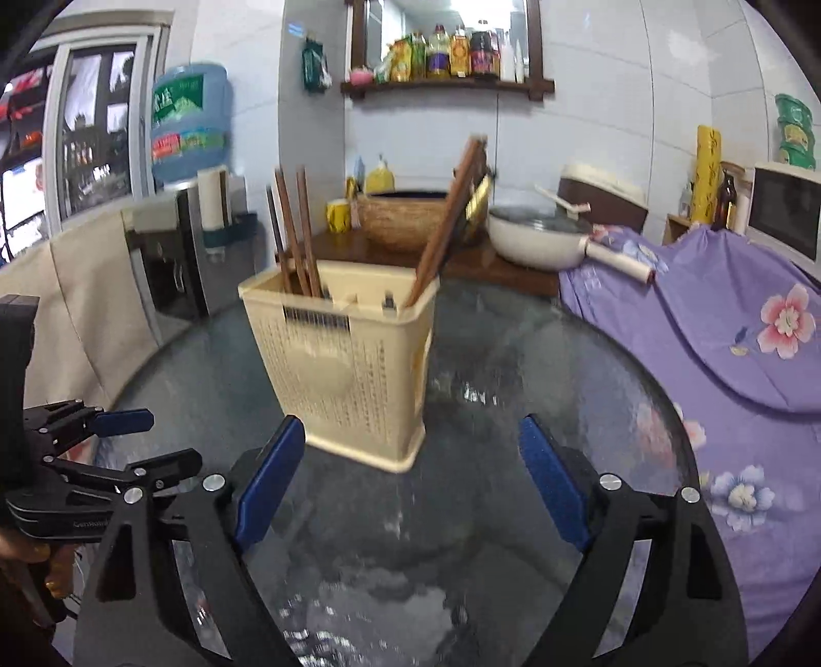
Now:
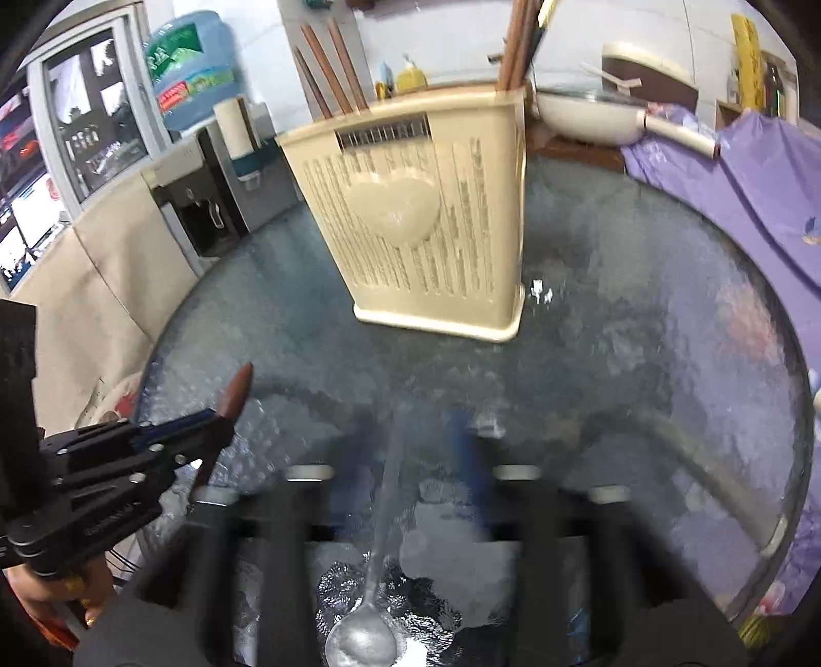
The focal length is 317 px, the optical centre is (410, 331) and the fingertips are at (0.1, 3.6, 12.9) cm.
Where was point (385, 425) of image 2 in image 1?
[303, 521]
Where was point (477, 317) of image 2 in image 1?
[379, 452]
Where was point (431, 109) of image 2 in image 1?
[351, 315]
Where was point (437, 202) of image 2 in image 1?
[350, 377]
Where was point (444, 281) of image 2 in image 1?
[354, 425]
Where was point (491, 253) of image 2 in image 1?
[389, 415]
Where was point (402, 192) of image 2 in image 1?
[326, 362]
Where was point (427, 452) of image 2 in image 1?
[334, 547]
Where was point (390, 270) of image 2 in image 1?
[314, 406]
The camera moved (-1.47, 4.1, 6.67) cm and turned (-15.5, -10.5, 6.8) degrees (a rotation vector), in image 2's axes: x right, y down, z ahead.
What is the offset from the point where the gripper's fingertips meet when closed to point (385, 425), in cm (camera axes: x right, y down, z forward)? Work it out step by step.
In image 1: (303, 521)
Lens distortion: too large to triangulate
Depth by eye ≈ 19.0 cm
Right of the camera ≈ -1.6 cm
Down from the camera ≈ 5.9 cm
Offset = (right, down, depth) - fingertips = (-1.6, 5.9, 19.0) - (0.1, 3.6, 12.9) = (-1.7, 2.3, 6.1) cm
Between the fingers? no
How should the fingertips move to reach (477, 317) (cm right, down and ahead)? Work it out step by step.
In image 1: (379, 452)
Lens distortion: too large to triangulate
Depth by eye ≈ 21.2 cm
Right of the camera = (x - centre x) × depth / focal length = (477 - 410) × 21.2 / 317 = 4.5 cm
Down from the camera = (y - centre y) × depth / focal length = (317 - 331) × 21.2 / 317 = -0.9 cm
Offset = (right, down, depth) - fingertips = (4.5, -0.9, 21.2) - (0.1, 3.6, 12.9) = (4.4, -4.5, 8.3) cm
Between the fingers? no
